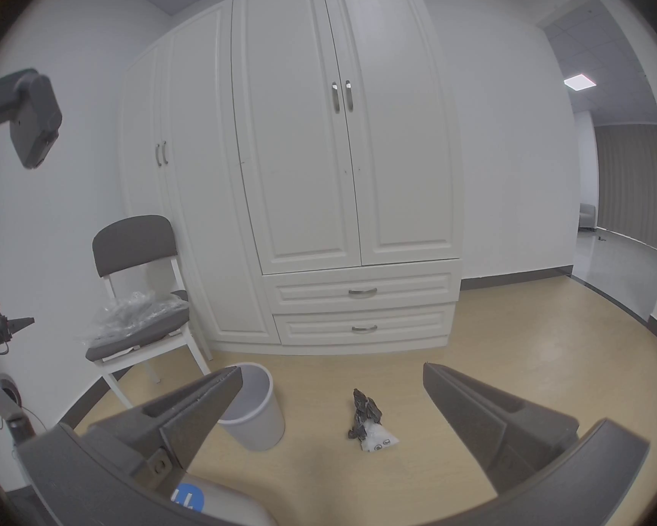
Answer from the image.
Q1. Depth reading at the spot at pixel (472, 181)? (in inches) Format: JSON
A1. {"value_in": 41.7}

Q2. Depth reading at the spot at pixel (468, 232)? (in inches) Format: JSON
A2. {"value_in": 46.0}

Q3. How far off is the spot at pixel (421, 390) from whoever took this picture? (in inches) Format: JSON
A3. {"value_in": 24.8}

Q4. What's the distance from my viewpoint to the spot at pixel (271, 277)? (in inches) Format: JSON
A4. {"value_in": 30.6}

